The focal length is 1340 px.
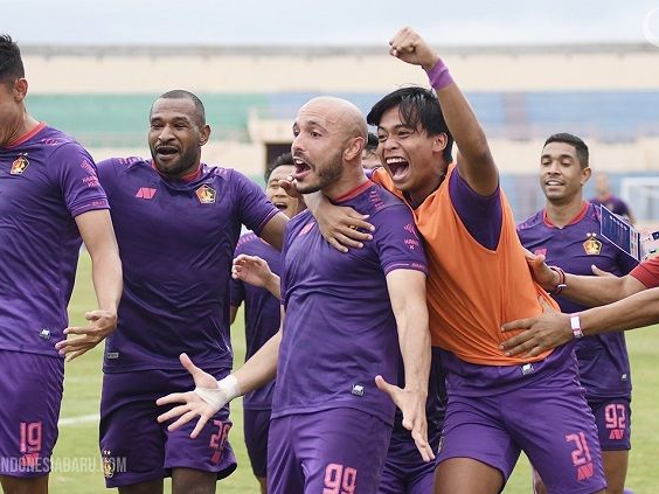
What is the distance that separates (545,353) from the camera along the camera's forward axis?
685 centimetres

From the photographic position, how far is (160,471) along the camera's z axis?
26.8 feet

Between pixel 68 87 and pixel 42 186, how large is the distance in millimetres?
57217

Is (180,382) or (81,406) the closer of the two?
(180,382)

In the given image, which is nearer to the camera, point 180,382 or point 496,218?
point 496,218

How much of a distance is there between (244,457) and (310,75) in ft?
168

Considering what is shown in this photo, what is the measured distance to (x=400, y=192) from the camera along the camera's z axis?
22.3 feet

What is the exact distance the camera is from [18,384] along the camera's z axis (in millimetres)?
7120

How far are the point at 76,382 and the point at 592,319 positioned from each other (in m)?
12.5

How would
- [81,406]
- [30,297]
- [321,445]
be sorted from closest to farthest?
1. [321,445]
2. [30,297]
3. [81,406]

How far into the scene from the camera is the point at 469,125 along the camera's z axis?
6.02m

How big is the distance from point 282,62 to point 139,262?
56.0m

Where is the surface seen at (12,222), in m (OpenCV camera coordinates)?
(-1.70, -0.13, 7.23)

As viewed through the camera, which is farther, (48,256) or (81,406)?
(81,406)

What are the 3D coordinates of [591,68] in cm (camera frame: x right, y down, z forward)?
(1205, -822, 6127)

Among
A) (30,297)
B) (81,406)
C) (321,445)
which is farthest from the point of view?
(81,406)

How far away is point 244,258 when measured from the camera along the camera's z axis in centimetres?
770

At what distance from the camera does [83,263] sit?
40583mm

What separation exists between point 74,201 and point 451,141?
205 cm

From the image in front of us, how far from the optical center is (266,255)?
9.51m

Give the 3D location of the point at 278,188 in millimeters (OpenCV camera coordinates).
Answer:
(-368, -424, 9724)

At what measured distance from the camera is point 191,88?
6269cm

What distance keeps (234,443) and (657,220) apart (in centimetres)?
3517
